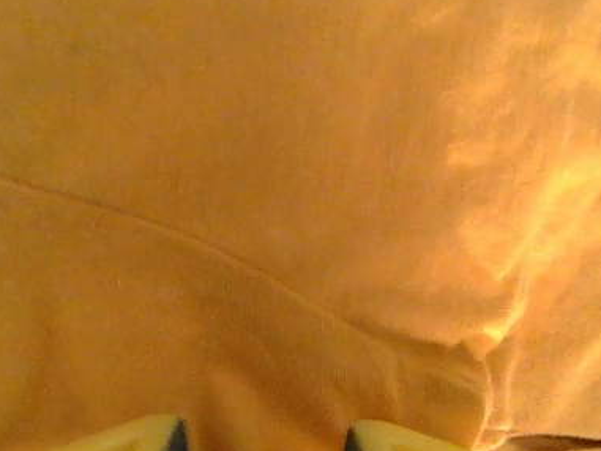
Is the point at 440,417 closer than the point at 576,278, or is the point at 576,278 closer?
the point at 440,417

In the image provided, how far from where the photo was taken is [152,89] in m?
0.097

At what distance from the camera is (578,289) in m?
0.141

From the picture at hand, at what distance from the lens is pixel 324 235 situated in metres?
0.112

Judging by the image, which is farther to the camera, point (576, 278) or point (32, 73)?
point (576, 278)

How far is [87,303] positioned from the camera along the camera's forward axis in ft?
0.322

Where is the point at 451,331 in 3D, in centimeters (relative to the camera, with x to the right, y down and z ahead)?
(3.0, 2.1, 12.6)

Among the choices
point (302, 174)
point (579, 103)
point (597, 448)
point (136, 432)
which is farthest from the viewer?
point (597, 448)

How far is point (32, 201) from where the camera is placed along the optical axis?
9.4 centimetres

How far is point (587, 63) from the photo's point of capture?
12.9 cm

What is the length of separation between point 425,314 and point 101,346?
2.41 inches

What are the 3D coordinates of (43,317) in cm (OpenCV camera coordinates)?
(-4.1, 1.5, 9.6)

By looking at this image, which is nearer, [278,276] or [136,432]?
[136,432]

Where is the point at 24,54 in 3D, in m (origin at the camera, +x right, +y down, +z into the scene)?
(-0.041, -0.025, 0.089)

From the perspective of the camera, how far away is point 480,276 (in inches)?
5.07

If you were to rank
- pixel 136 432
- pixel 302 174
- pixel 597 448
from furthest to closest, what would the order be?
pixel 597 448 → pixel 302 174 → pixel 136 432

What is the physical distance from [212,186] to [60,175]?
0.024 meters

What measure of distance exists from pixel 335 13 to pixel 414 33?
0.053 feet

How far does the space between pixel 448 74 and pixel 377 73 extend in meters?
0.015

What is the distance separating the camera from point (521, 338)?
0.452 feet

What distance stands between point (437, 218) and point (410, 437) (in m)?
0.050

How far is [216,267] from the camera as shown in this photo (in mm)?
104

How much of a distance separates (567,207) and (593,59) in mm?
31
